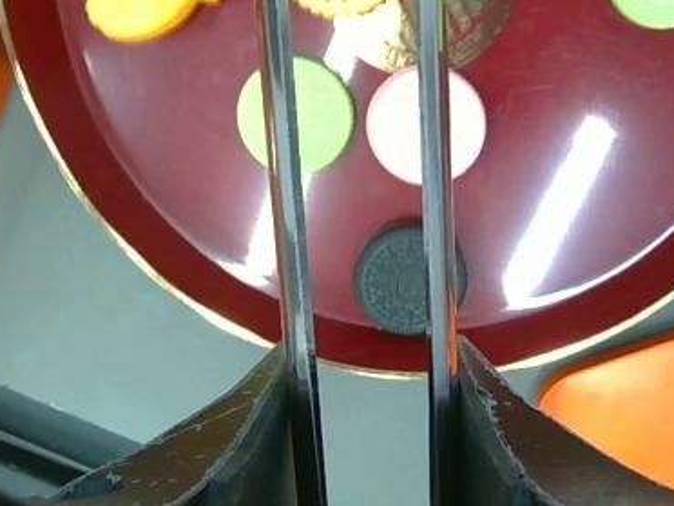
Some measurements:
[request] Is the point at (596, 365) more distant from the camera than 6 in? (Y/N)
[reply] Y.
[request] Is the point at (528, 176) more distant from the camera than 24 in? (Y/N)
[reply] N.
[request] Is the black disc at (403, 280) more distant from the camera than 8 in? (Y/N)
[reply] Y.
